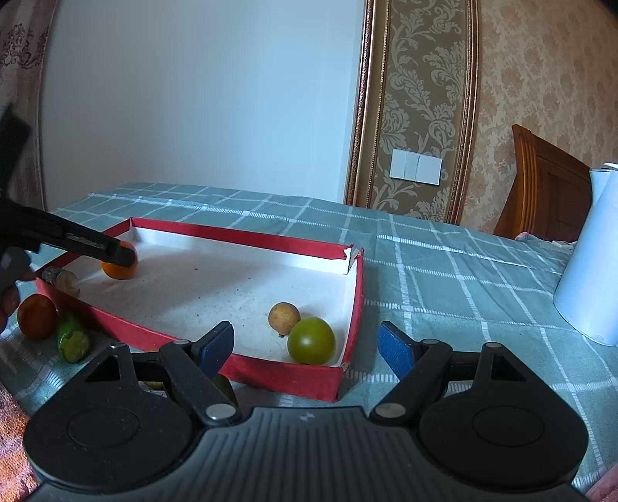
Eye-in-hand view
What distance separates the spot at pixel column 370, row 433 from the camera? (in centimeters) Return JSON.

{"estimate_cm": 4.9}

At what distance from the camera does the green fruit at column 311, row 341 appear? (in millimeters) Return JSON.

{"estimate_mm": 188}

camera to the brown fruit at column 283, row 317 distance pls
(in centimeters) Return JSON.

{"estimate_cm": 22.0}

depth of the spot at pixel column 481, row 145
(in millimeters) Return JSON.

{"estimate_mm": 829}

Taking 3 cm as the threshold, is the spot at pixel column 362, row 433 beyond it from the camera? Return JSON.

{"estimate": true}

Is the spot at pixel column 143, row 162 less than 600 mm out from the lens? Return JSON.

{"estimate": false}

